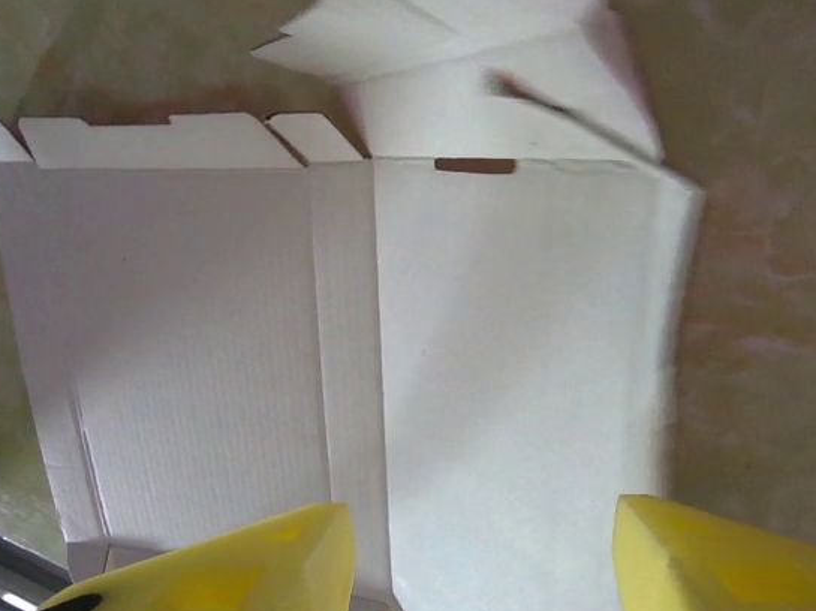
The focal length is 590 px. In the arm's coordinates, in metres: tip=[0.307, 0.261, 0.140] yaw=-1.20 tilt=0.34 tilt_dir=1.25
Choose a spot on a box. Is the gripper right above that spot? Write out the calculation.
Box: at (514, 388)
Going straight down, the gripper lands at: (572, 323)
Error right in the picture ≈ -0.022 m
Error up in the picture ≈ -0.027 m
Picture right, in the arm's axes = (cos(yaw), sin(yaw)) = (cos(-1.20), sin(-1.20)) = (0.362, -0.932)
Picture up, in the arm's axes = (-sin(yaw), cos(yaw)) = (0.932, 0.362)
Move = error right × picture right + error up × picture up = -0.022 × (0.362, -0.932) + (-0.027) × (0.932, 0.362) = (-0.033, 0.011) m
New position = tip + move = (0.307, 0.261) + (-0.033, 0.011) = (0.274, 0.272) m
Length of the move = √((-0.033)² + 0.011²) = 0.035 m
Lined up (within 0.02 m)? 0.035 ≥ 0.02, so no
